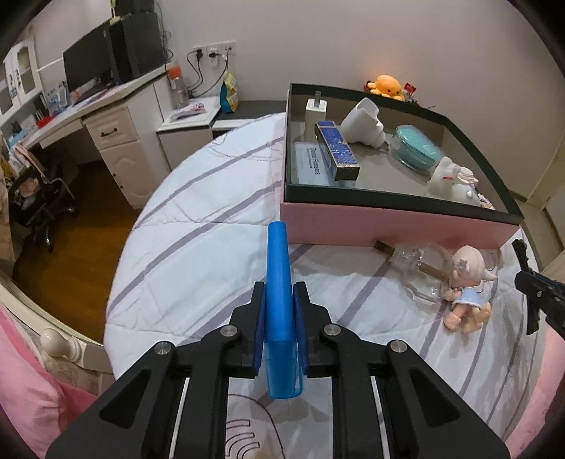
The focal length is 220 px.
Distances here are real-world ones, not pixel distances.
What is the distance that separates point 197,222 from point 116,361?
5.44 inches

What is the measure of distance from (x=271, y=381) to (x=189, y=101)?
137.8 cm

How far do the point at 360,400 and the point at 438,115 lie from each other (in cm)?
41.4

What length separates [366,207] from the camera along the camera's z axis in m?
0.14

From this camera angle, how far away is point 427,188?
0.18 metres

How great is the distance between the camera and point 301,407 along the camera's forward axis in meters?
0.10

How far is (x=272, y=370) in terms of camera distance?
0.293 ft

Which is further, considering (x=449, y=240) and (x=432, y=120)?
(x=432, y=120)

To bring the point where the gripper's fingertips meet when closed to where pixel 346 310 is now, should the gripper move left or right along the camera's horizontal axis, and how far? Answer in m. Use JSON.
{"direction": "right", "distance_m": 0.048}

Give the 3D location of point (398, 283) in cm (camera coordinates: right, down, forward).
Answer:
(9.6, 4.0, 14.9)

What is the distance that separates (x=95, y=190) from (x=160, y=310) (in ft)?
6.11

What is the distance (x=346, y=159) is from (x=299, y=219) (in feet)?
0.20

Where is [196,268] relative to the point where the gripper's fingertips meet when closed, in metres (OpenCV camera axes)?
(-0.061, -0.008, 0.025)

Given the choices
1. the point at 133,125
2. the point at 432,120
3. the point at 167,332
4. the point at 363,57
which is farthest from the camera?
the point at 363,57

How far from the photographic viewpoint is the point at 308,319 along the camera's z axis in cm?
8.2

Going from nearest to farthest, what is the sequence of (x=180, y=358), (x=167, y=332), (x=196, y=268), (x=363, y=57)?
1. (x=180, y=358)
2. (x=167, y=332)
3. (x=196, y=268)
4. (x=363, y=57)

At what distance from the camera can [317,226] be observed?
0.15 m

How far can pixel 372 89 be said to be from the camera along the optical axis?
0.88 m

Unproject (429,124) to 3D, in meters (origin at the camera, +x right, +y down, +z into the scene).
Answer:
(0.263, -0.185, 0.271)

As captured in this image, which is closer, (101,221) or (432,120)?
(432,120)

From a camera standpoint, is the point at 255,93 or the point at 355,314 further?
the point at 255,93

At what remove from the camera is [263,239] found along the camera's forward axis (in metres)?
0.17

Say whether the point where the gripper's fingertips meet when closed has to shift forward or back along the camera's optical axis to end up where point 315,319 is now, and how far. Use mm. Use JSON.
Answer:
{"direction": "back", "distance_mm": 48}

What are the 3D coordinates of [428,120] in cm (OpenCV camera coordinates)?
(25.9, -19.0, 26.8)

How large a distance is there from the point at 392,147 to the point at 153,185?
3.689ft

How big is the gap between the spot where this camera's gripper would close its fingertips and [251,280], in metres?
0.03

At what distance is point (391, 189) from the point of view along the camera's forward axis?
0.683ft
